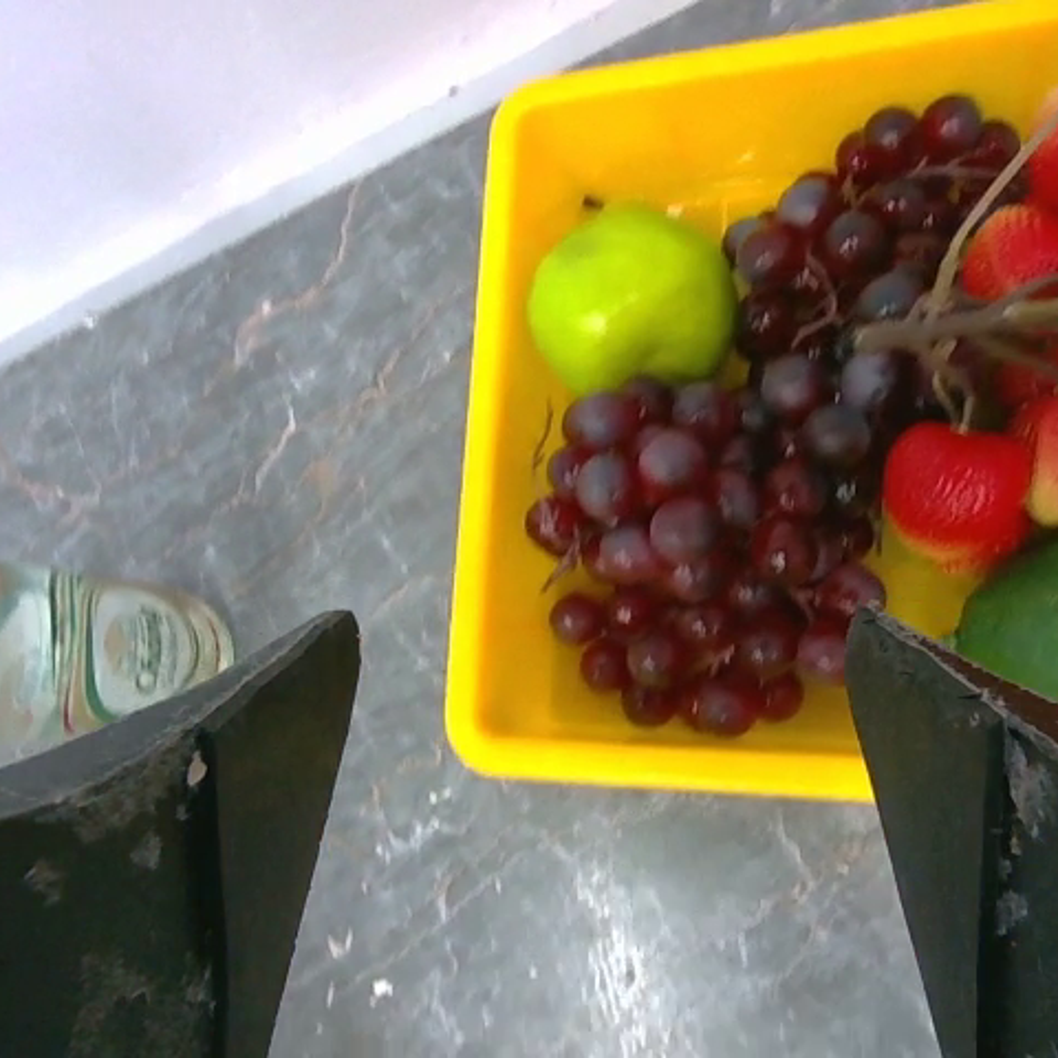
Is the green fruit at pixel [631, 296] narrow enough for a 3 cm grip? No.
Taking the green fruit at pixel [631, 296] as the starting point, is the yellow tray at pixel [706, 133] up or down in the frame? Up.
